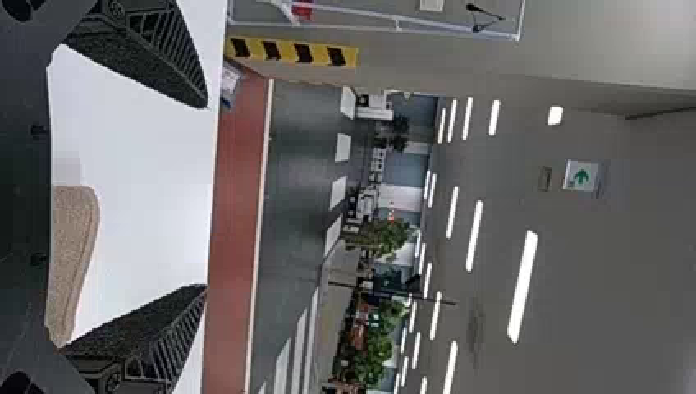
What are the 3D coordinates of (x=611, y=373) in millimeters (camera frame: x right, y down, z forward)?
(1745, 1181, 2332)

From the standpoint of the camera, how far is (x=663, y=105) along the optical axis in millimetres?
2034

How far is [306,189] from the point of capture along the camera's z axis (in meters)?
4.73

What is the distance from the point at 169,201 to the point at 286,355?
4.77m

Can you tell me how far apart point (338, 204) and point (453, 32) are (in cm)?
593.0

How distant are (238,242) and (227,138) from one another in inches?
33.71

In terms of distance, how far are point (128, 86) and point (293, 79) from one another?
8.176 ft

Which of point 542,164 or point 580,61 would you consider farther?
point 542,164

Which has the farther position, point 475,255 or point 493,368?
point 475,255

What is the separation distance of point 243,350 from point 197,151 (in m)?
3.17

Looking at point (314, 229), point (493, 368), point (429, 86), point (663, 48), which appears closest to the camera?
point (663, 48)

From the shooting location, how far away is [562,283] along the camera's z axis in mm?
3111

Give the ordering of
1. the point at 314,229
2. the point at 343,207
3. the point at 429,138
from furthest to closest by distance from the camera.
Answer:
the point at 429,138 > the point at 343,207 > the point at 314,229

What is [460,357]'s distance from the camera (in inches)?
235.53

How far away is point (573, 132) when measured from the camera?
327.6 cm

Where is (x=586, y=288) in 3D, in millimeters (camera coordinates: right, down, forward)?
(1856, 721, 2739)

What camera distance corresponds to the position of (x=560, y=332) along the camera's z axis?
3019 mm

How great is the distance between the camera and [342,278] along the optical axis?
282.93 inches

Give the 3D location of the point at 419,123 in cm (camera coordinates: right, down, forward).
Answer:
(267.1, -268.7, 1334.4)

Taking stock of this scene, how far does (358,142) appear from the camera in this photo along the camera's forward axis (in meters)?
9.72

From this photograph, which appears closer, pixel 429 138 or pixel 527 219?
pixel 527 219

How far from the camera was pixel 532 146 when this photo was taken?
4.21 m

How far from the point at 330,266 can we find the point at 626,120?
17.860ft
